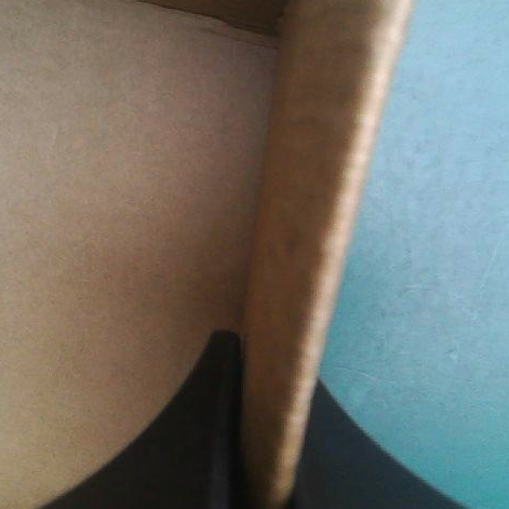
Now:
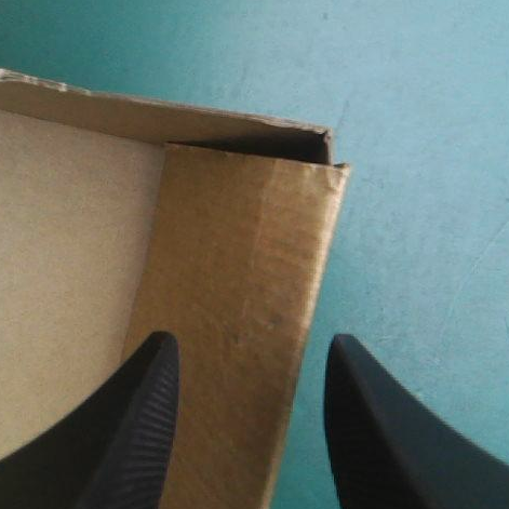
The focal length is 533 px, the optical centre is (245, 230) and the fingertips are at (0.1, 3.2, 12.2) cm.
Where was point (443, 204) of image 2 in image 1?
[493, 120]
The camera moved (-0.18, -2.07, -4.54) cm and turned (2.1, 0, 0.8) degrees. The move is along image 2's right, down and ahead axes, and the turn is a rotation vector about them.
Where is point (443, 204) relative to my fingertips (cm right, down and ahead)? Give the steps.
In image 1: (493, 120)
Lens distortion: small
Without the rotation = (493, 120) rotated by (-2.1, 0, -0.8) degrees = (490, 137)
Shift in y = 137 - 204 = -67 px
Pixels from centre = 137 - 230 = -93 px
Depth = (focal length * move down - pixels from centre * move ahead) / shift = (533 * (-2.07) - (-93) * (-4.54)) / (-67) = (-1103.31 - 422.22) / (-67) = -1525.53 / (-67) = 22.8 cm
Right of the camera = (x - centre x) * depth / focal length = (443 - 245) * 22.8 / 533 = 8.5 cm
Down from the camera = (y - centre y) * depth / focal length = (204 - 230) * 22.8 / 533 = -1.1 cm
From the fingertips = (right, down, depth) - fingertips = (8.5, -1.1, 22.8) - (0.1, 3.2, 12.2) = (8.4, -4.3, 10.6) cm
Would closing now pinch that exact spot? no
